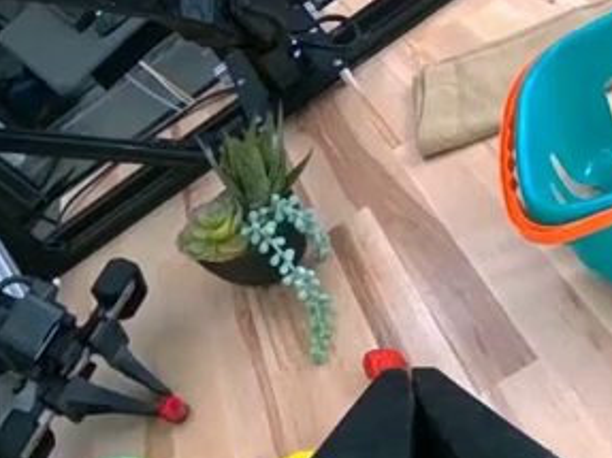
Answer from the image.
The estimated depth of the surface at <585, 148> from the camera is 46.8 cm.
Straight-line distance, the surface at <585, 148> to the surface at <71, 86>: 86.1 cm.
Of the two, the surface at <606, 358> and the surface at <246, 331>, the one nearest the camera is the surface at <606, 358>.
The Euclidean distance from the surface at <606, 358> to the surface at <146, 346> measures 41.1 cm.
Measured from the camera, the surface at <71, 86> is 110.8 cm away.
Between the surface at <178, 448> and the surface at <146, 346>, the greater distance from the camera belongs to the surface at <146, 346>.
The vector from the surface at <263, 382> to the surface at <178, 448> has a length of 8.4 cm.
